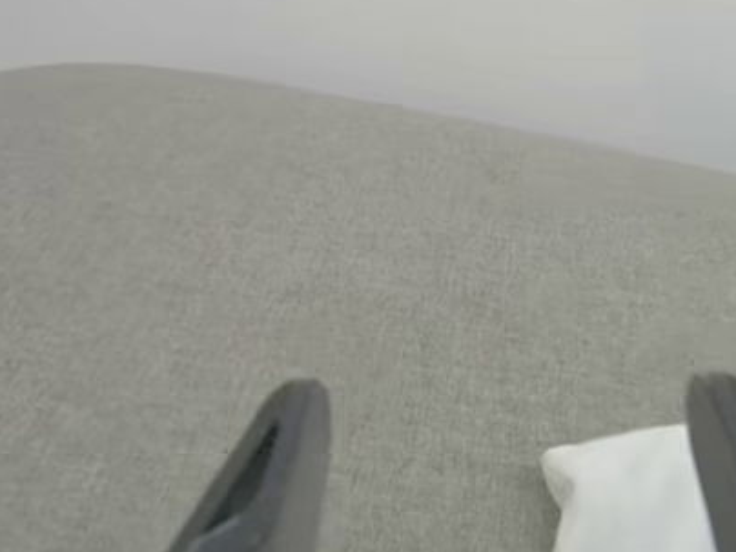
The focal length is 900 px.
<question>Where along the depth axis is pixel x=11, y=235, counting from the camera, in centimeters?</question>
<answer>33.6</answer>
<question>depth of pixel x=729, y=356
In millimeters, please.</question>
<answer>290</answer>
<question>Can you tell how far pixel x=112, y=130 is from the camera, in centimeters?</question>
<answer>40.3</answer>
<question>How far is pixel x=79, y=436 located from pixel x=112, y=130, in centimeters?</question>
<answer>18.0</answer>
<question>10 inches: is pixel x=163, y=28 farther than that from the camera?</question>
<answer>Yes</answer>
